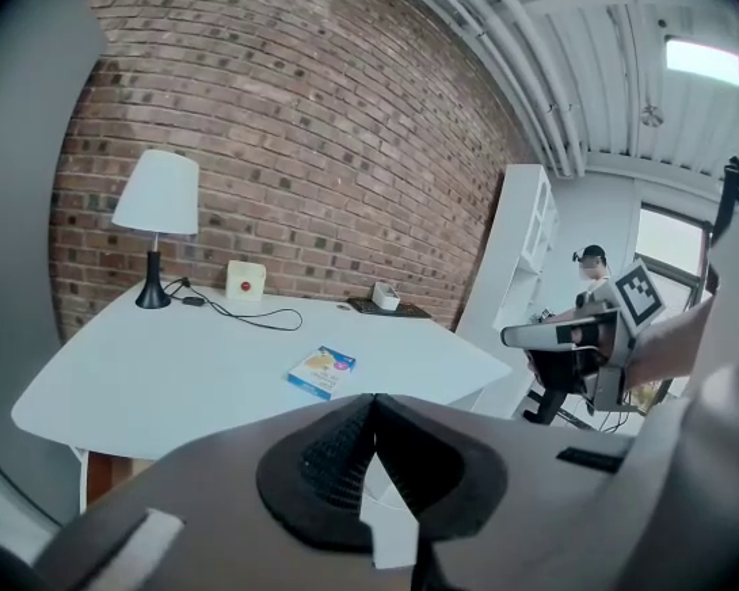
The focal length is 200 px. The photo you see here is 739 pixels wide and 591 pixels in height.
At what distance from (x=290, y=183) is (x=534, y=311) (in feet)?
7.646

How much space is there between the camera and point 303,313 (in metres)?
0.655

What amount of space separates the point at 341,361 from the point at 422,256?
33.26 inches

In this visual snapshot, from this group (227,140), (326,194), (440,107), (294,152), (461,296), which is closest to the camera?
(227,140)

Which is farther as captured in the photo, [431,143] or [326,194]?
[431,143]

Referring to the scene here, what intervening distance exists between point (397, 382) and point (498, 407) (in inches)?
48.85

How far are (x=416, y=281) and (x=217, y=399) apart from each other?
1053 millimetres

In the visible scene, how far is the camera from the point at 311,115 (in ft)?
1.904

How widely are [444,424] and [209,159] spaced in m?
0.823

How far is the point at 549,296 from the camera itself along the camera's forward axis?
1.655 metres

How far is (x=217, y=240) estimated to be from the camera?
1.901 feet

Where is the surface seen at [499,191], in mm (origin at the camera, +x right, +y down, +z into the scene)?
(1006, -803, 1330)

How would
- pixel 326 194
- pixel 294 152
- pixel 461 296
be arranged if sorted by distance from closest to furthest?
pixel 294 152 < pixel 326 194 < pixel 461 296

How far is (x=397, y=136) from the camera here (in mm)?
776

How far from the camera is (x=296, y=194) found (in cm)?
66.7

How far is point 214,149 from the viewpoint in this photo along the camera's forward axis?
0.472 m

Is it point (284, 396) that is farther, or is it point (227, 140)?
point (227, 140)

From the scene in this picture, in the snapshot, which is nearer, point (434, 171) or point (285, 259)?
point (285, 259)

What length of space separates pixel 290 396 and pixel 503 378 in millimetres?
676

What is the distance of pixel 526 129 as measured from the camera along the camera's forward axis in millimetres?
1304

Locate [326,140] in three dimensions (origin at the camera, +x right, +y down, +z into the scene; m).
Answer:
(-0.160, -0.575, 0.642)

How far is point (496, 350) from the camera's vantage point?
1.205m

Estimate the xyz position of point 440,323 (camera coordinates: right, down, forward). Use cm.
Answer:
(50.6, 20.1, 142.3)
